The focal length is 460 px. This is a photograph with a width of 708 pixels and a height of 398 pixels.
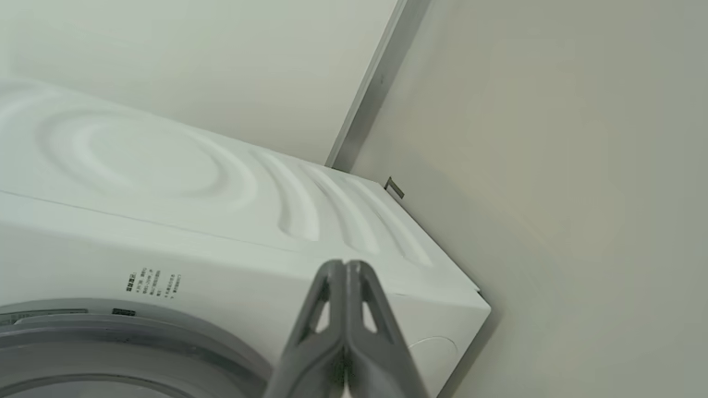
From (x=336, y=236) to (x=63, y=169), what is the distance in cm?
28.0

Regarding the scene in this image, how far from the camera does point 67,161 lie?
16.08 inches

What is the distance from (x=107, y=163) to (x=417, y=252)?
1.208 ft

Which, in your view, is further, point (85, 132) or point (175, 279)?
point (85, 132)

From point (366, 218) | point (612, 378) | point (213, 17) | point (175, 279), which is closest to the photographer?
point (175, 279)

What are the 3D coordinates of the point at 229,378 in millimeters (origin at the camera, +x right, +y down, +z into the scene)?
(-120, 173, 419)

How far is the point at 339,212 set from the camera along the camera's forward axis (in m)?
0.584

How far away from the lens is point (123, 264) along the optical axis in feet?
1.198

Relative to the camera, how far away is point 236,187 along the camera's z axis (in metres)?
0.514

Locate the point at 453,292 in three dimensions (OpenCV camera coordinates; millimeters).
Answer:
(116, 110, 530)

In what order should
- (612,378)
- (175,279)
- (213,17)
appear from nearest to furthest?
1. (175,279)
2. (612,378)
3. (213,17)

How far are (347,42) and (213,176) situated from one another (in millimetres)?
442

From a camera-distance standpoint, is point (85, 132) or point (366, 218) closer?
point (85, 132)

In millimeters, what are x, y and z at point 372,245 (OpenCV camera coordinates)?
(21, 56, 541)

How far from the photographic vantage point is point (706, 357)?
404mm

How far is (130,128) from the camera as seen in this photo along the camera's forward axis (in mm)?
529

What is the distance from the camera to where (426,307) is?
509 millimetres

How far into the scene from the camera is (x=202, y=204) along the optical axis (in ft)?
1.471

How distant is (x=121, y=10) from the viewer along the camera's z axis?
67.3cm

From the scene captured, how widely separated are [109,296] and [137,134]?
0.740ft

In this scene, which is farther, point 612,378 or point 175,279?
point 612,378

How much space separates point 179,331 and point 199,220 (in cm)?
10.3

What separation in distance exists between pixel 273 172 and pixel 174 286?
0.807 ft
